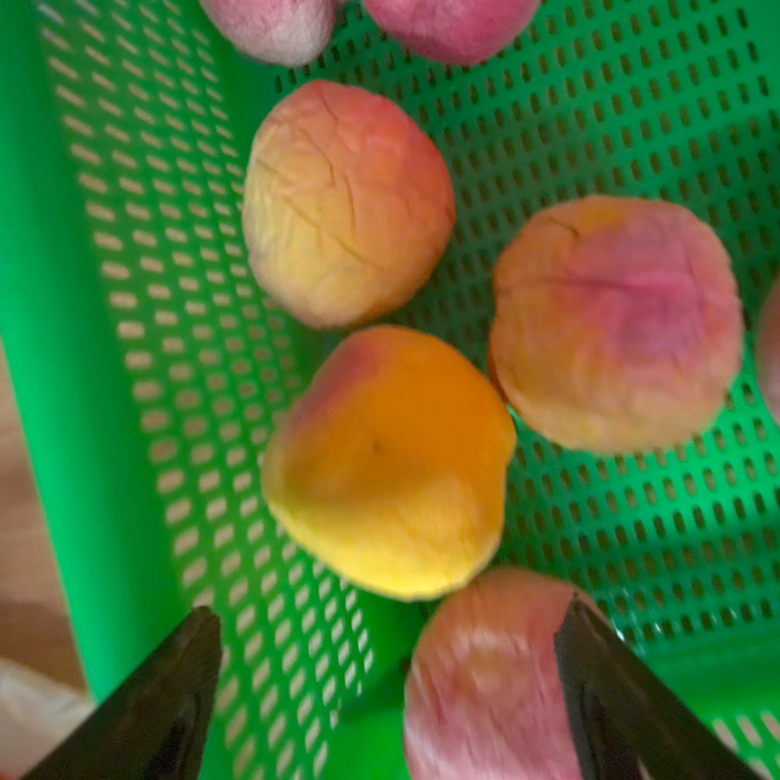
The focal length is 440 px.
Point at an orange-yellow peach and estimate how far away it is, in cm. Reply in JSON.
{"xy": [350, 204], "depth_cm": 11.8}
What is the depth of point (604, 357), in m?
0.107
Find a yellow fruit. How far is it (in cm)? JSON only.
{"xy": [385, 464], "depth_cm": 10.9}
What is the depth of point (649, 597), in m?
0.161
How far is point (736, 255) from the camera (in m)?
0.152
